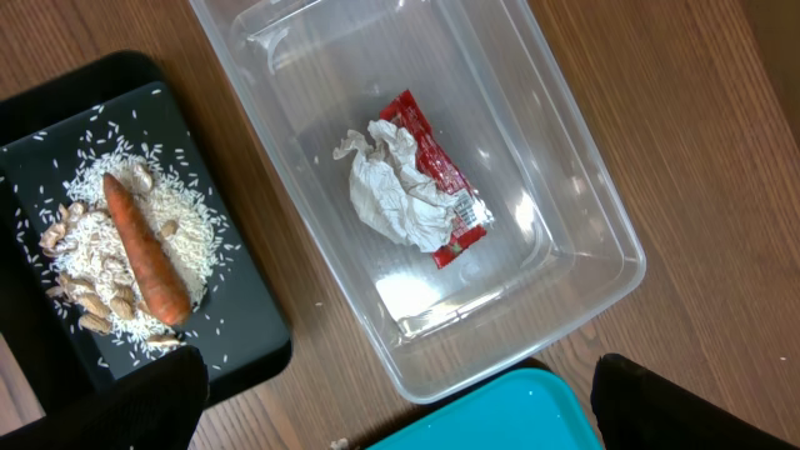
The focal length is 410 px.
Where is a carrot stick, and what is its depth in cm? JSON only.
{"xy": [163, 288], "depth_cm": 31.4}
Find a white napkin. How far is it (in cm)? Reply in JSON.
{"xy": [404, 208], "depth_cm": 29.6}
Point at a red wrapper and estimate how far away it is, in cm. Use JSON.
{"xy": [401, 113], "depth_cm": 30.3}
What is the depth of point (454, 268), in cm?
36.3
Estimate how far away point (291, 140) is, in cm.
34.4
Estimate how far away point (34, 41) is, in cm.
32.9
